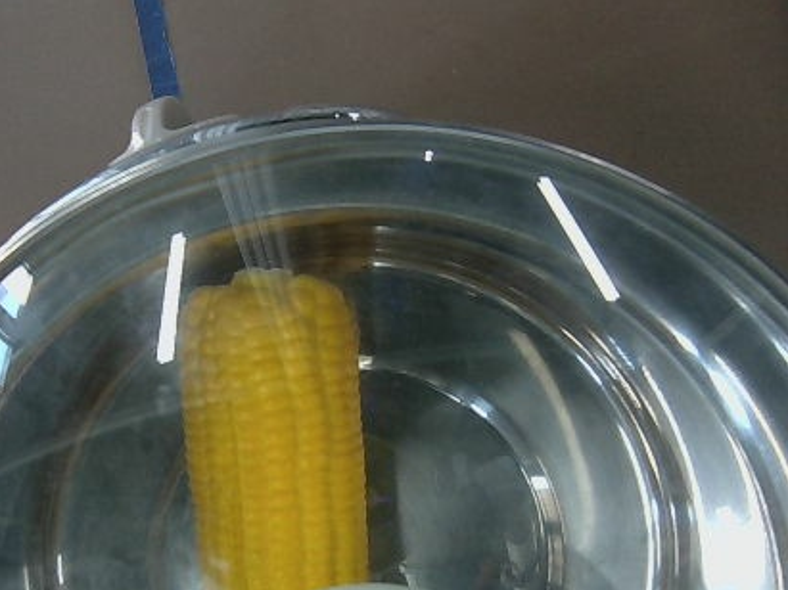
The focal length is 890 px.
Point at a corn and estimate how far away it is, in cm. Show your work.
Location: (271, 338)
Endpoints: (188, 462), (364, 452)
Span in pixels = √((364 - 188)² + (462 - 452)²) = 176 px
True span ≈ 4.8 cm
Distance from the camera = focal length · true span / span in pixels = 890 · 4.8 / 176 = 24.3 cm
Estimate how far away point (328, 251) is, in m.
0.215
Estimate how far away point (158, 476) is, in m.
0.263
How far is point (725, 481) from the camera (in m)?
0.207
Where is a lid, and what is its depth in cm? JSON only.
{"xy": [629, 453], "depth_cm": 23.2}
